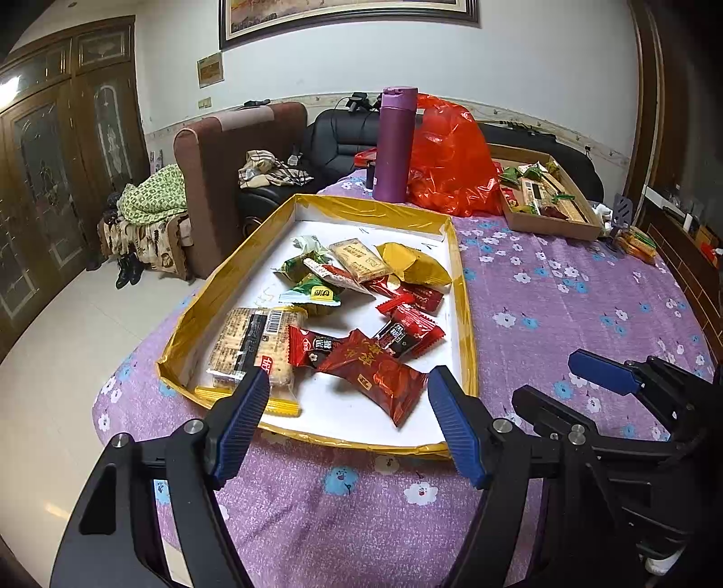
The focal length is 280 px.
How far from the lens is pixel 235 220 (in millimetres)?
1365

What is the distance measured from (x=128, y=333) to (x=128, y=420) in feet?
5.116

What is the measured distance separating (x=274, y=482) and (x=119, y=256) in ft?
7.771

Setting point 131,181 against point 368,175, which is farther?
point 131,181

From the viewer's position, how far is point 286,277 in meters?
0.304

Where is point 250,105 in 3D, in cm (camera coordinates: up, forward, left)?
(107.5, 122.9, 54.9)

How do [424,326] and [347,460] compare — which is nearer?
[347,460]

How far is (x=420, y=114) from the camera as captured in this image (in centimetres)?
42.3

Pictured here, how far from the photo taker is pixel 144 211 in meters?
1.399

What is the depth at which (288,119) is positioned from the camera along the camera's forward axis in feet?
4.820

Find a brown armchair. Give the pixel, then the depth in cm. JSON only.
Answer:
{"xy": [235, 172], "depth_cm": 123.9}

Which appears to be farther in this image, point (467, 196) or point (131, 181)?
point (131, 181)

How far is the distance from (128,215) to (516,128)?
8.368 ft

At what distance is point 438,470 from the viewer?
0.155 m

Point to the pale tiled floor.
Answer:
[68, 326]

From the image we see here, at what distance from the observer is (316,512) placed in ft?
0.429

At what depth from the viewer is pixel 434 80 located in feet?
4.133

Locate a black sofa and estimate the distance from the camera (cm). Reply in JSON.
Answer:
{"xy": [343, 135], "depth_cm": 144.9}

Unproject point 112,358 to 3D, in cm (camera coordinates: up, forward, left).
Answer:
(-34.2, 110.7, 131.2)

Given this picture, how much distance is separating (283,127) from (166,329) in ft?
5.300
